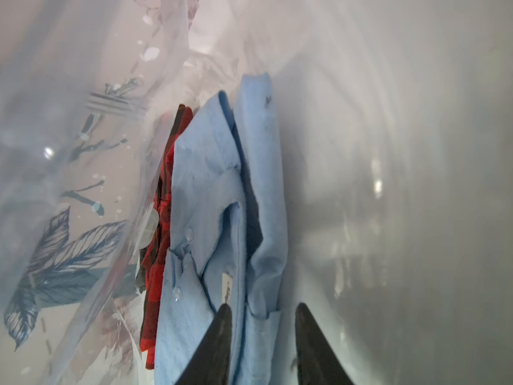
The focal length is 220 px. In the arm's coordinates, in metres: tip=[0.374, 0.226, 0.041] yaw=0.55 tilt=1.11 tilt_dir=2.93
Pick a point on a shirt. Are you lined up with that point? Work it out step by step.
Shirt: at (210, 206)
Going straight down, the gripper lands at: (308, 303)
Error right in the picture ≈ -0.057 m
Error up in the picture ≈ 0.050 m
Picture right, in the arm's axes = (cos(yaw), sin(yaw)) = (cos(0.55), sin(0.55)) = (0.853, 0.523)
Picture up, in the arm's axes = (-sin(yaw), cos(yaw)) = (-0.523, 0.853)
Move = error right × picture right + error up × picture up = -0.057 × (0.853, 0.523) + 0.050 × (-0.523, 0.853) = (-0.075, 0.013) m
Target = tip + move = (0.374, 0.226) + (-0.075, 0.013) = (0.299, 0.239) m
Length of the move = √((-0.075)² + 0.013²) = 0.076 m
Lined up (within 0.02 m)? 0.076 ≥ 0.02, so no
